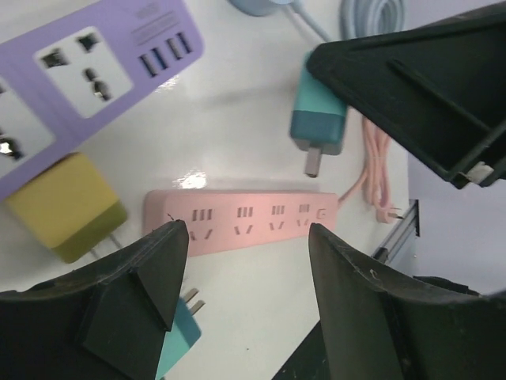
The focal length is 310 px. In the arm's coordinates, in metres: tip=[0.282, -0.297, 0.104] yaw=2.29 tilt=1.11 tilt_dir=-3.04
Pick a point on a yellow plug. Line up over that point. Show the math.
Yellow plug: pixel (69, 206)
Where the gripper would land: (164, 213)
Gap right in the picture ~ -0.057 m
Gap up in the picture ~ 0.010 m
Picture right, in the arm's axes = (cos(yaw), sin(yaw)) = (cos(2.29), sin(2.29)) = (-0.659, 0.752)
Picture up, in the arm's axes = (-sin(yaw), cos(yaw)) = (-0.752, -0.659)
Move = gap right * picture right + gap up * picture up = -0.057 * (-0.659, 0.752) + 0.010 * (-0.752, -0.659) = (0.030, -0.049) m
Target = tip + move = (0.282, -0.297) + (0.030, -0.049) = (0.312, -0.346) m
Distance to move = sqrt(0.030**2 + (-0.049)**2) = 0.057 m
Lined up before the move (within 0.02 m)? 0.057 >= 0.02, so no
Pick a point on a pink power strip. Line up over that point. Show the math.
Pink power strip: pixel (224, 221)
Where the gripper would land: (164, 213)
Gap right in the picture ~ 0.045 m
Gap up in the picture ~ -0.009 m
Picture right, in the arm's axes = (cos(yaw), sin(yaw)) = (cos(2.29), sin(2.29)) = (-0.659, 0.752)
Picture up, in the arm's axes = (-sin(yaw), cos(yaw)) = (-0.752, -0.659)
Move = gap right * picture right + gap up * picture up = 0.045 * (-0.659, 0.752) + (-0.009) * (-0.752, -0.659) = (-0.023, 0.040) m
Target = tip + move = (0.282, -0.297) + (-0.023, 0.040) = (0.259, -0.257) m
Distance to move = sqrt((-0.023)**2 + 0.040**2) = 0.046 m
Lined up before the move (within 0.02 m)? 0.046 >= 0.02, so no
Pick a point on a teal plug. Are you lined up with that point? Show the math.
Teal plug: pixel (319, 116)
Where the gripper would land: (164, 213)
Gap right in the picture ~ 0.027 m
Gap up in the picture ~ 0.054 m
Picture right, in the arm's axes = (cos(yaw), sin(yaw)) = (cos(2.29), sin(2.29)) = (-0.659, 0.752)
Picture up, in the arm's axes = (-sin(yaw), cos(yaw)) = (-0.752, -0.659)
Move = gap right * picture right + gap up * picture up = 0.027 * (-0.659, 0.752) + 0.054 * (-0.752, -0.659) = (-0.058, -0.015) m
Target = tip + move = (0.282, -0.297) + (-0.058, -0.015) = (0.224, -0.312) m
Distance to move = sqrt((-0.058)**2 + (-0.015)**2) = 0.060 m
Lined up (within 0.02 m)? 0.060 >= 0.02, so no
